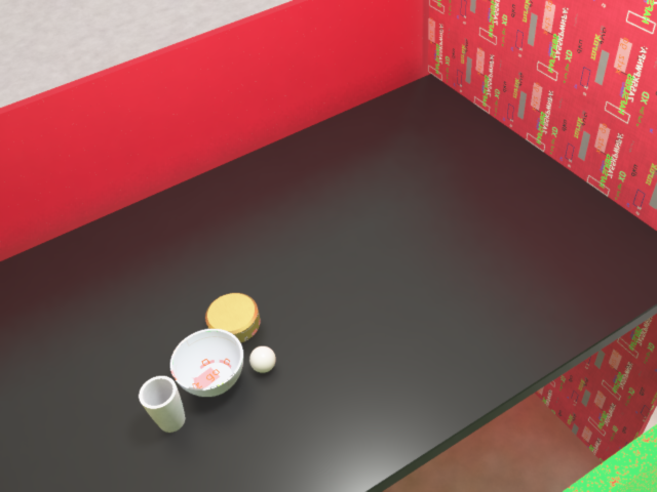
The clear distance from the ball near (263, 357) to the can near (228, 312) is 3.9cm.
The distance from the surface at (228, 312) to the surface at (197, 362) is 9.4cm.
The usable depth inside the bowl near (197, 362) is 5.3cm.
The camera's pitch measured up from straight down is 44 deg.
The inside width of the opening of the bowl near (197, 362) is 10.2cm.
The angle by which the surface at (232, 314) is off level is 0 deg.
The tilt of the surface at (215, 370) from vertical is 90 deg.
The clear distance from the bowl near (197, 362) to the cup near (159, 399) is 0.9cm.
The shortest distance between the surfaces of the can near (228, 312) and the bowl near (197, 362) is 1.3cm.
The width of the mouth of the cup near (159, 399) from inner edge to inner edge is 4.4cm.
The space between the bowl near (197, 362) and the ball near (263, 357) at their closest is 1.2cm.
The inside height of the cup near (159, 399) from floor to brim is 7.3cm.
